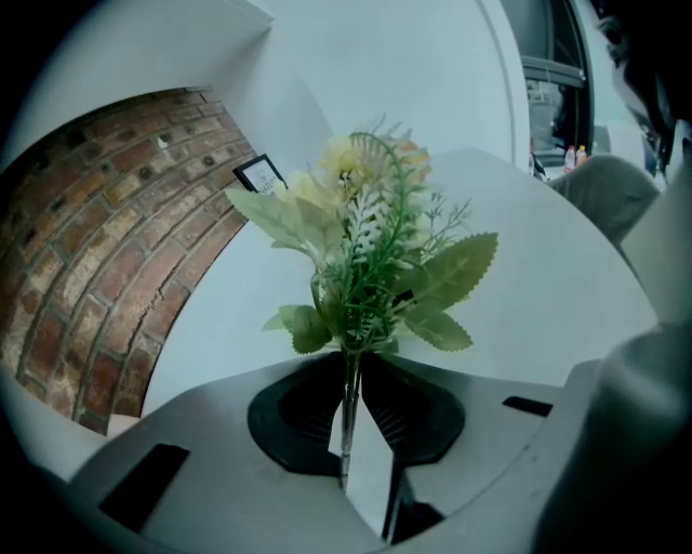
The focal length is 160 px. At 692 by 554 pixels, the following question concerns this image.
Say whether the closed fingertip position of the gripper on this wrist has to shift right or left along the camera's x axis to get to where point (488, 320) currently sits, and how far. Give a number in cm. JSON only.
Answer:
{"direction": "right", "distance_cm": 10.3}

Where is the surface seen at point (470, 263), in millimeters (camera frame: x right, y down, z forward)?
(73, -8, 83)

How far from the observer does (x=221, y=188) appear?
34.6cm

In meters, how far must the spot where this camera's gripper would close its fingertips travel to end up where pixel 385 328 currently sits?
0.03

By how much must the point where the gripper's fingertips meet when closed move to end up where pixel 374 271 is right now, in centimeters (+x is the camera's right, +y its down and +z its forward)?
(0.7, -5.6, -2.2)

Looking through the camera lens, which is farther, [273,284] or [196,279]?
[196,279]

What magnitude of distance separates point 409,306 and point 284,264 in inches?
8.95

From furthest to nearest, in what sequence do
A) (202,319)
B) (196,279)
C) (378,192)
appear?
1. (196,279)
2. (202,319)
3. (378,192)

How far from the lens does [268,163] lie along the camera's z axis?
40.5 centimetres

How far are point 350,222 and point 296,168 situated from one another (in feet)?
1.59

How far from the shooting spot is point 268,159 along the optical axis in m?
0.40

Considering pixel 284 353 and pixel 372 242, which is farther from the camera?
pixel 284 353

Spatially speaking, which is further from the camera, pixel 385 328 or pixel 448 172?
pixel 448 172

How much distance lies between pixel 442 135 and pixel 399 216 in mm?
482

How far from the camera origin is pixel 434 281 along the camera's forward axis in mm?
90

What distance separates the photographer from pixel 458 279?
0.285ft

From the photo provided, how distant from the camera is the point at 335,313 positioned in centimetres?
9.4

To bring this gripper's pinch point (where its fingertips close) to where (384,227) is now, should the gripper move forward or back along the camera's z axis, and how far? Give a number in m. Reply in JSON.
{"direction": "back", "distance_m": 0.025}

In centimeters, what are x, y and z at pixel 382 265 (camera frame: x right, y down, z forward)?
(1.9, -0.6, 8.7)

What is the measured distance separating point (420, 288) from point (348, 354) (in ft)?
0.20

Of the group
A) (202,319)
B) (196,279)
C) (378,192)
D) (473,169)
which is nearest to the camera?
(378,192)

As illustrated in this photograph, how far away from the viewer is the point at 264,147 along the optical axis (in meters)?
0.38

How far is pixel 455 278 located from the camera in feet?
0.29

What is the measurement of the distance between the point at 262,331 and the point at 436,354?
0.639 ft

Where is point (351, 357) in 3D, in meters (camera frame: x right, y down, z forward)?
(0.003, 0.051, 0.097)

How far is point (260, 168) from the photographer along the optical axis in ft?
1.23

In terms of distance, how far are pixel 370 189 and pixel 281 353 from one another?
0.17m
